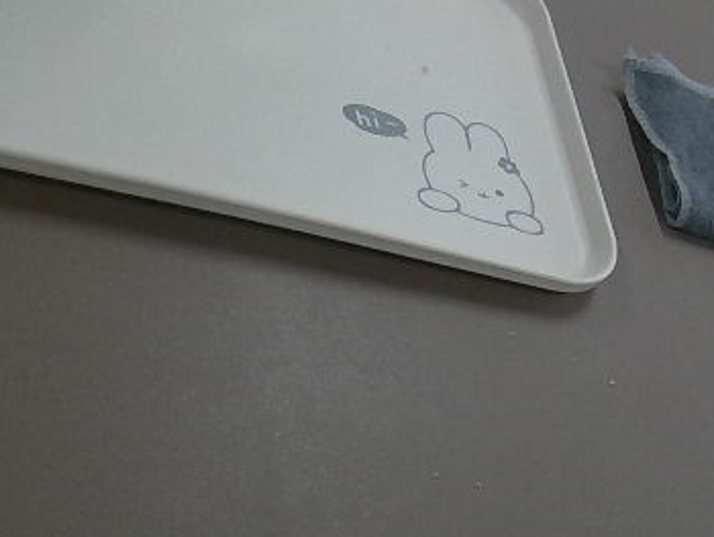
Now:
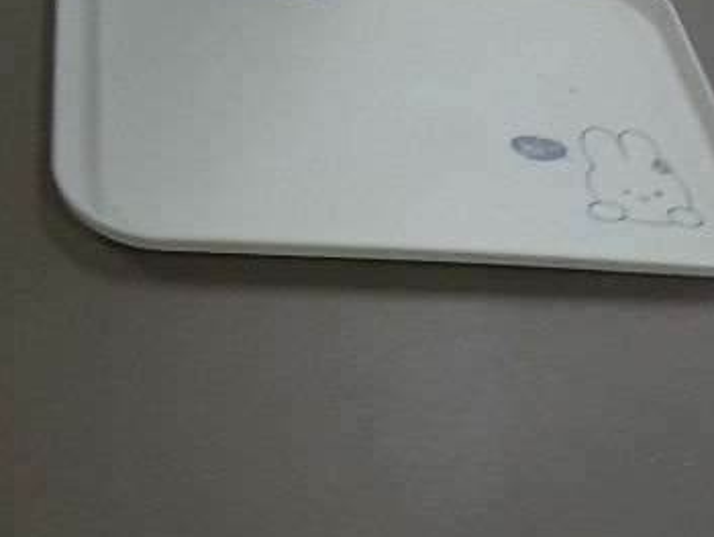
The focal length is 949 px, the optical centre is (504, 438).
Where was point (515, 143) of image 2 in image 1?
[347, 110]
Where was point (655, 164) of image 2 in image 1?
[501, 162]
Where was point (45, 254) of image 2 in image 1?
out of view
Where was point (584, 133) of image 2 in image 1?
[428, 116]
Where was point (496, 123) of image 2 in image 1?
[331, 86]
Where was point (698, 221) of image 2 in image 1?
[538, 229]
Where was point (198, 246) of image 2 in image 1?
out of view
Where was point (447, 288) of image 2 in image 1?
[235, 248]
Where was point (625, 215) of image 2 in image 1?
[458, 207]
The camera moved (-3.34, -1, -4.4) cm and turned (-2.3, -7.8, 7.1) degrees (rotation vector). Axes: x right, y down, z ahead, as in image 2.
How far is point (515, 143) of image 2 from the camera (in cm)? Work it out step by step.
Match in image 1: (347, 110)
Lens distortion: small
With the camera's turn undone = (347, 110) rotated by (2.3, 7.8, -7.1) degrees = (435, 86)
Disparity in x = 435 - 515 = -80 px
Pixels from centre = 435 - 504 = -69 px
Depth = (focal length * move right - pixels from centre * move ahead) / disparity = (949 * (-3.34) - (-69) * (-4.4)) / (-80) = (-3169.66 - 303.6) / (-80) = -3473.26 / (-80) = 43.4 cm
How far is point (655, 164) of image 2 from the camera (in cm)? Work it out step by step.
Match in image 1: (501, 162)
Lens distortion: small
With the camera's turn undone = (501, 162) rotated by (2.3, 7.8, -7.1) degrees = (594, 113)
Disparity in x = 594 - 655 = -61 px
Pixels from centre = 594 - 504 = 90 px
Depth = (focal length * move right - pixels from centre * move ahead) / disparity = (949 * (-3.34) - 90 * (-4.4)) / (-61) = (-3169.66 - (-396)) / (-61) = -2773.66 / (-61) = 45.5 cm
